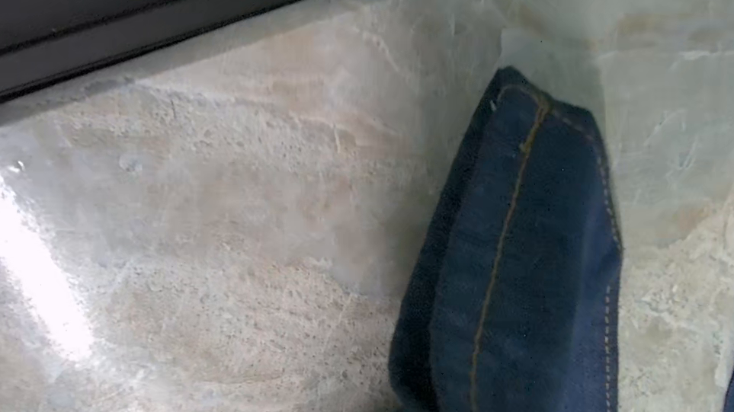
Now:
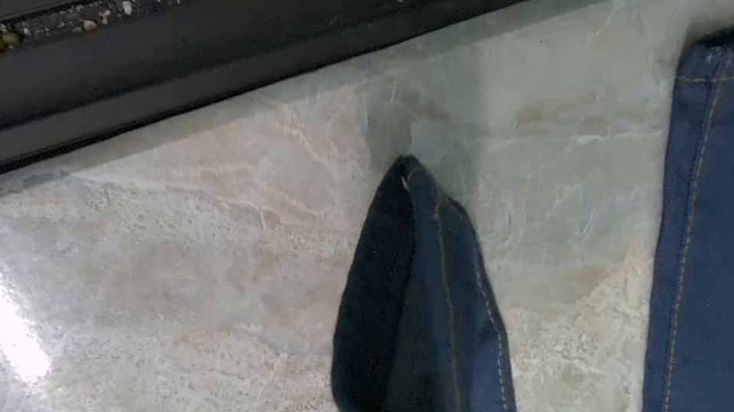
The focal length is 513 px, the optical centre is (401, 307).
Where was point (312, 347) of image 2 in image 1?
[383, 287]
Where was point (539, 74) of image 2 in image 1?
out of view
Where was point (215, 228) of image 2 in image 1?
[286, 148]
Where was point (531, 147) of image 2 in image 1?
[632, 63]
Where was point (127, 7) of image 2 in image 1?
out of view
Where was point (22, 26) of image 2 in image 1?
out of view
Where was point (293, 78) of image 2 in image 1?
out of view
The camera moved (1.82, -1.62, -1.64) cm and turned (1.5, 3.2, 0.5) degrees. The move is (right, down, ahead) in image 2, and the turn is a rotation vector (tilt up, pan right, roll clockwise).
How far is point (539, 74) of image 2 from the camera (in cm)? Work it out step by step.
Match in image 1: out of view, so can't triangulate
Depth ≈ 18.9 cm
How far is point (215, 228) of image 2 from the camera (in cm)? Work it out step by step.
Match in image 1: (286, 148)
Lens distortion: small, but non-square pixels can throw off triangulation
Depth ≈ 17.3 cm
